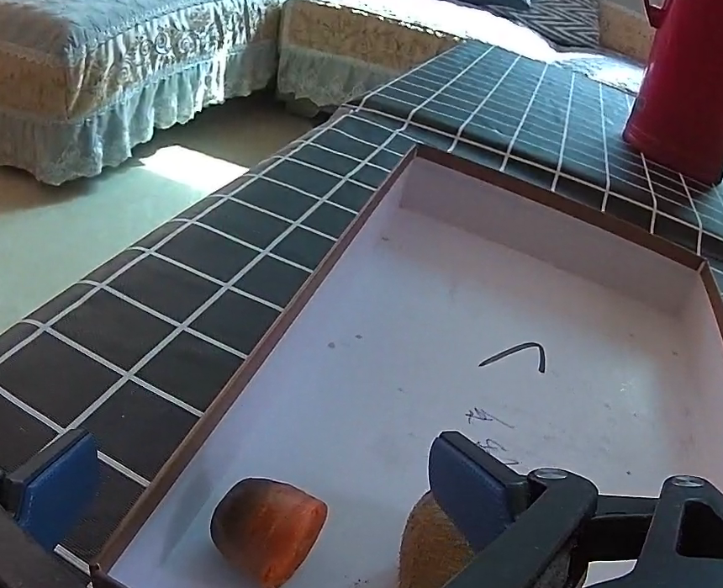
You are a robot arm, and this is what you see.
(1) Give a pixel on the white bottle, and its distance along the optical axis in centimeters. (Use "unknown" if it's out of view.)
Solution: unknown
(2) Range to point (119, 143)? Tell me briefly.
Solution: Depth: 126.6 cm.
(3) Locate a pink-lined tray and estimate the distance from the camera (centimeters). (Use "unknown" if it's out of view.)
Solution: (561, 321), 34.1 cm
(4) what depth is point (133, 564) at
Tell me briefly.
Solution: Point (133, 564) sits about 14.3 cm away.
